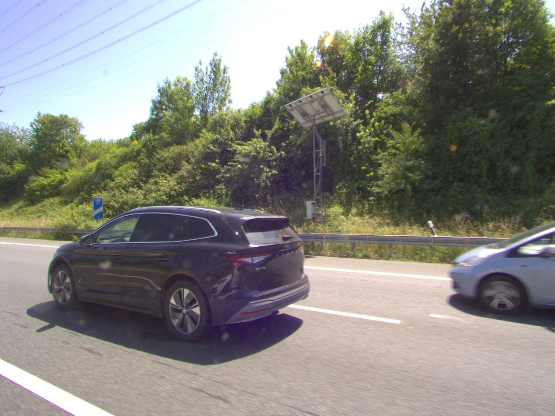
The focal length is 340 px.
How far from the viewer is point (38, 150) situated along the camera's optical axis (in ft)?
135

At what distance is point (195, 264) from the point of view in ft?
12.9

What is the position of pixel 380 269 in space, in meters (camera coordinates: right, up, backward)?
(2.89, -1.66, -9.53)

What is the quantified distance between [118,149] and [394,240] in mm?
31127

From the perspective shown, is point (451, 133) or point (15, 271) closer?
point (15, 271)

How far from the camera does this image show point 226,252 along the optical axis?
387 cm

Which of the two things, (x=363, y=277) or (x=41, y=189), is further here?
(x=41, y=189)

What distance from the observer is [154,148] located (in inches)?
1230

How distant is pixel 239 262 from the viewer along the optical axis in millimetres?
3835

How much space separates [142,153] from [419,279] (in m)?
27.2

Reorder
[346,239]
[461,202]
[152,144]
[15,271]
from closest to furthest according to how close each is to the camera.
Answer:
[15,271] → [346,239] → [461,202] → [152,144]

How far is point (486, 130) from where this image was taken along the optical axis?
14342 mm

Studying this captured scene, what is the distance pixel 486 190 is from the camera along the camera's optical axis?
14572mm

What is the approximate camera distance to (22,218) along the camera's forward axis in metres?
33.0

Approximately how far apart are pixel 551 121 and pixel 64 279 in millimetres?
18061

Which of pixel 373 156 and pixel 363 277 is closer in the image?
pixel 363 277

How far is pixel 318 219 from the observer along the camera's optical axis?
668 inches

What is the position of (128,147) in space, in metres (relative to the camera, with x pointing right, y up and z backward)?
(-16.01, 6.25, -36.73)

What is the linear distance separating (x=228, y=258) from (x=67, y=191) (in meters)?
36.7

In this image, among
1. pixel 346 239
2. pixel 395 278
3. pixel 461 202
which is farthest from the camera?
pixel 461 202

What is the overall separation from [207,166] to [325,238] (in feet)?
39.0

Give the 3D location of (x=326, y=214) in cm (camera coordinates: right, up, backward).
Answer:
(242, -33, -1677)

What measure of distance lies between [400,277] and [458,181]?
9.01m
